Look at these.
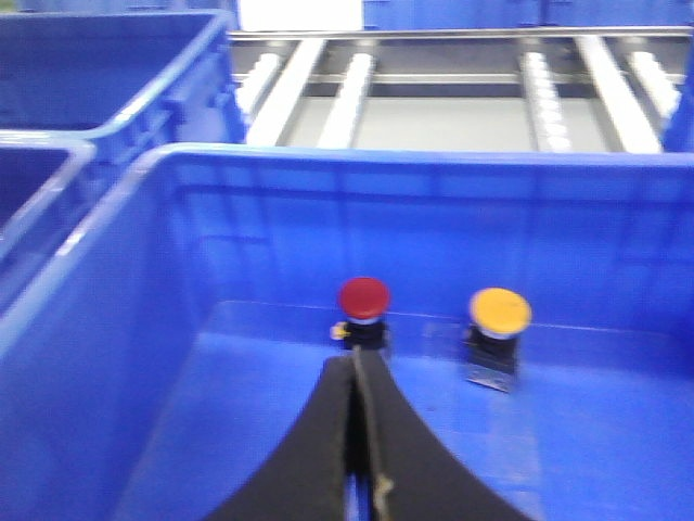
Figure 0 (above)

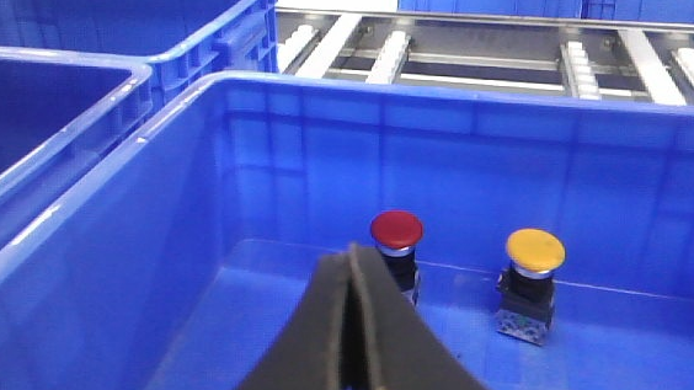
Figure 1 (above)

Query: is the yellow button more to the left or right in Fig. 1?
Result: right
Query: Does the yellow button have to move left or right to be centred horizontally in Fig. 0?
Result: left
